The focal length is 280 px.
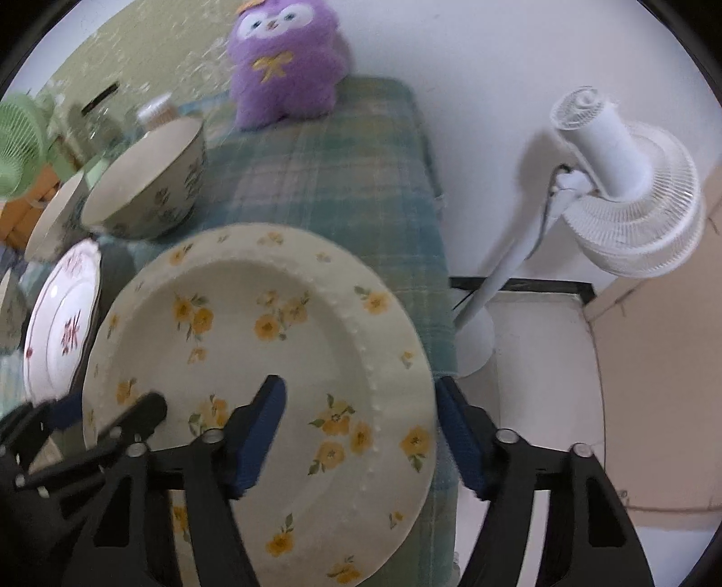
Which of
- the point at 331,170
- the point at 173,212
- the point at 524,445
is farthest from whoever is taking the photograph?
the point at 331,170

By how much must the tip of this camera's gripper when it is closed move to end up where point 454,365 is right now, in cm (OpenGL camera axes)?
(5.1, 0.6, -1.4)

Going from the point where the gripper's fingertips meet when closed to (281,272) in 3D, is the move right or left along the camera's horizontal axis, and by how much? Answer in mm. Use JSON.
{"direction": "left", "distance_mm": 40}

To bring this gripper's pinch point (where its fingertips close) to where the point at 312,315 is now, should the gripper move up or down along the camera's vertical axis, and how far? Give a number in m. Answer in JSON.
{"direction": "up", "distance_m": 0.033}

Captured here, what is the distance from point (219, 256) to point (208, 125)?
0.293m

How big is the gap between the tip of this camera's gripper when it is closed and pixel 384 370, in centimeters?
2.3

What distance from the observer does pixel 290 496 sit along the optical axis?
10.6 cm

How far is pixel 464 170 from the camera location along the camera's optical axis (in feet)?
1.564

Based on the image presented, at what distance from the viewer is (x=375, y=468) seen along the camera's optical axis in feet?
0.312

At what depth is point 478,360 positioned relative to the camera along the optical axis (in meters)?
0.832

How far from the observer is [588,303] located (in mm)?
853

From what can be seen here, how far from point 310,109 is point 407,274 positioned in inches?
8.70

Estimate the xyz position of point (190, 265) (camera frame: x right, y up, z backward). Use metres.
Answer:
(-0.098, 0.025, -0.139)

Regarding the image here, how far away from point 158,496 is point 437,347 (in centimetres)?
14.1

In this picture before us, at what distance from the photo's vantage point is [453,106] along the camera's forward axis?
1.146ft

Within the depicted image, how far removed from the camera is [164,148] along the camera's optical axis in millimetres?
173

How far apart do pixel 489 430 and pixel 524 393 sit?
920 millimetres

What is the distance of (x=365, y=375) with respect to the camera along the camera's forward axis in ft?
0.369

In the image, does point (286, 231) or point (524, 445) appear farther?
point (286, 231)

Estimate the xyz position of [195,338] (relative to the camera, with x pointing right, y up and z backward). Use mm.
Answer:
(-97, -17, -144)

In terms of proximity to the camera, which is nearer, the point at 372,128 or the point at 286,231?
the point at 286,231

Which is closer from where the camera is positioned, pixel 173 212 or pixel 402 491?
pixel 402 491

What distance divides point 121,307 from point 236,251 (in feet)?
0.290

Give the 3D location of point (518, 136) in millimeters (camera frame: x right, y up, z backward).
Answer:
(294, 319, -376)

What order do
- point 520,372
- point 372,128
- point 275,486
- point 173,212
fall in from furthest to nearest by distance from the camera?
point 520,372 → point 372,128 → point 173,212 → point 275,486

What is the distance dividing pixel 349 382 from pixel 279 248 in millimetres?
77

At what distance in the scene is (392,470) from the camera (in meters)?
0.093
